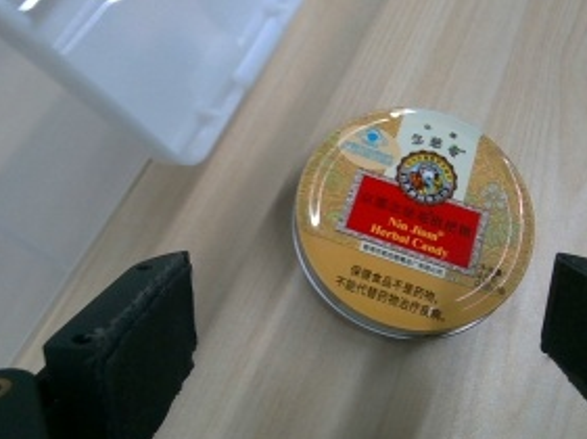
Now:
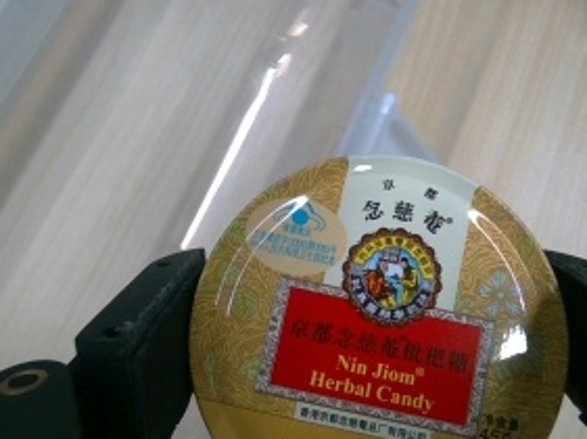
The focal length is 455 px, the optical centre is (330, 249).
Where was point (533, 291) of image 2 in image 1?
moved
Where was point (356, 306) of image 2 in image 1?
moved
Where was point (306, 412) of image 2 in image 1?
moved
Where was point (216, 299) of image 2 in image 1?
moved
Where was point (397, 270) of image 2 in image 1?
moved
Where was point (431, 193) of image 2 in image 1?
moved
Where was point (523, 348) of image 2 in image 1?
moved
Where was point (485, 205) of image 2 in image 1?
moved
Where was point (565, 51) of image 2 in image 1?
out of view
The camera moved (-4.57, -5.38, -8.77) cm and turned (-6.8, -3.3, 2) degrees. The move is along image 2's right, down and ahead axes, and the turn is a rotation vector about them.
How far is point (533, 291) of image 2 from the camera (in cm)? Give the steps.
Same point in image 1: it moved, so can't triangulate
Depth: about 7.7 cm
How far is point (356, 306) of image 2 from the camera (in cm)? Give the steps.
Same point in image 1: it moved, so can't triangulate
Depth: about 7.7 cm
